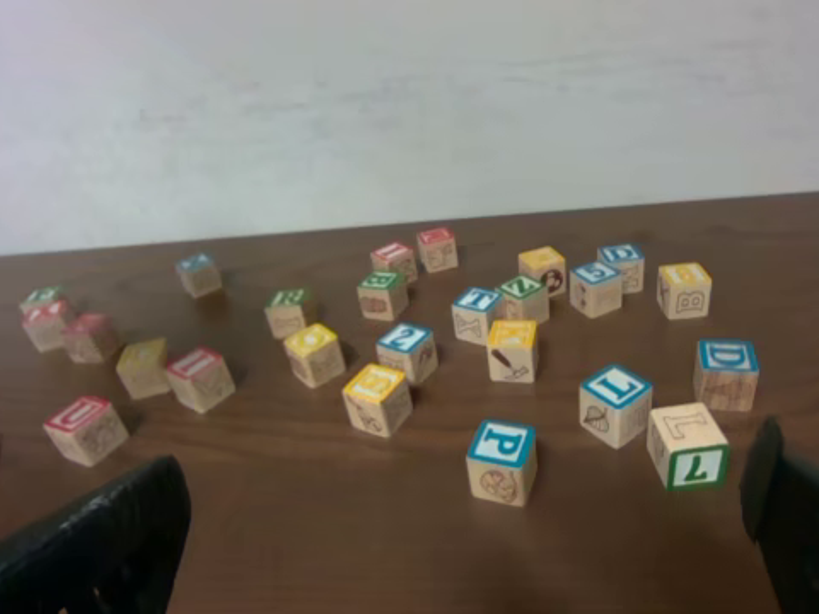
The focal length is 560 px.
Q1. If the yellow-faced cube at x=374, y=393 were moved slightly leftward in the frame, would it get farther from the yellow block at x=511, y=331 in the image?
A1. Yes.

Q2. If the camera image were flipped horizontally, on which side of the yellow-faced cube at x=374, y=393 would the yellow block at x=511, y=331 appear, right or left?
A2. Left.

